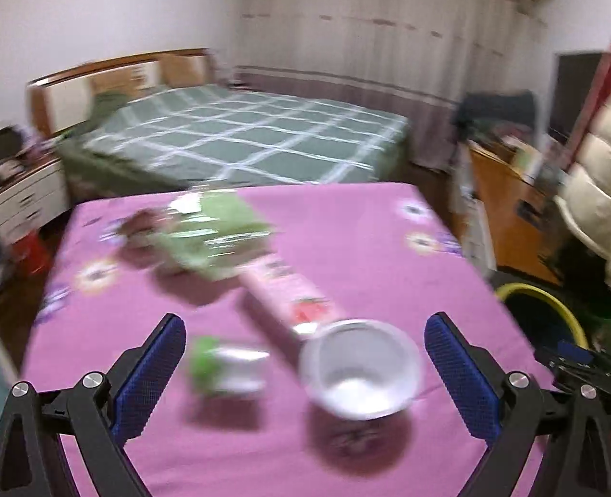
Guess how far pixel <188, 55> is from the lens. Report lengths in feet.
=> Somewhere near 7.5 ft.
Estimate depth: pixel <58, 295>. Report lengths in feet.
=> Somewhere near 0.9 ft.
How far back from pixel <228, 161> is pixel <366, 13> along the optical axis, in feet?
=> My estimate is 3.8 ft.
